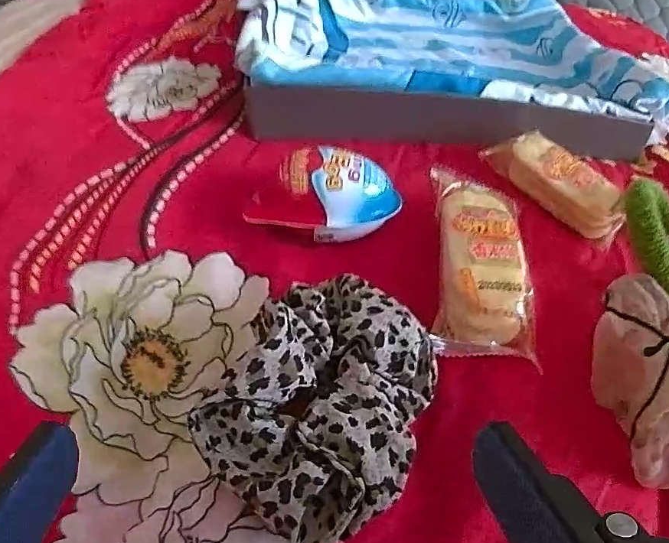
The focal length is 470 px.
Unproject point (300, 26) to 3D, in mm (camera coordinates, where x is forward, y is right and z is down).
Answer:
(387, -26, -222)

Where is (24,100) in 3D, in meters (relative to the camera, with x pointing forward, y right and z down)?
(0.287, -0.230, -0.134)

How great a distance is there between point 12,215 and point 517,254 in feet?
0.888

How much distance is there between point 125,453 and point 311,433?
0.077 metres

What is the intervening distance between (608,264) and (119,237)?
0.880 ft

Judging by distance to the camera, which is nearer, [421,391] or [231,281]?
[421,391]

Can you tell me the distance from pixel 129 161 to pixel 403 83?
172 mm

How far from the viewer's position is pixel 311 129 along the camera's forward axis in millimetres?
295

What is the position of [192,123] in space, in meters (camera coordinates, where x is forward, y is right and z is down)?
(0.290, -0.091, -0.098)

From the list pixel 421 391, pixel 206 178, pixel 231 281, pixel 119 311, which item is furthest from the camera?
pixel 206 178

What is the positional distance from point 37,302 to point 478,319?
202 mm

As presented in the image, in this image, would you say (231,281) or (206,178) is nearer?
(231,281)

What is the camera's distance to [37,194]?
9.30 inches

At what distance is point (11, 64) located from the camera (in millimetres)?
339

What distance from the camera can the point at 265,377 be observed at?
0.151 m

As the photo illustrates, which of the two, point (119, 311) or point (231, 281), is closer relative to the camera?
point (119, 311)

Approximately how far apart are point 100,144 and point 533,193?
269mm

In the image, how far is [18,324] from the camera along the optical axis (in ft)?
0.605

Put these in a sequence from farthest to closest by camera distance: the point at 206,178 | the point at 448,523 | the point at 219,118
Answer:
the point at 219,118, the point at 206,178, the point at 448,523

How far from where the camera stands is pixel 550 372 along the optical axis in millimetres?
194

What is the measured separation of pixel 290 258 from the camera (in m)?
0.234

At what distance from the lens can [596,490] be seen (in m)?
0.158

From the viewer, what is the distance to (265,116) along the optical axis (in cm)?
28.4
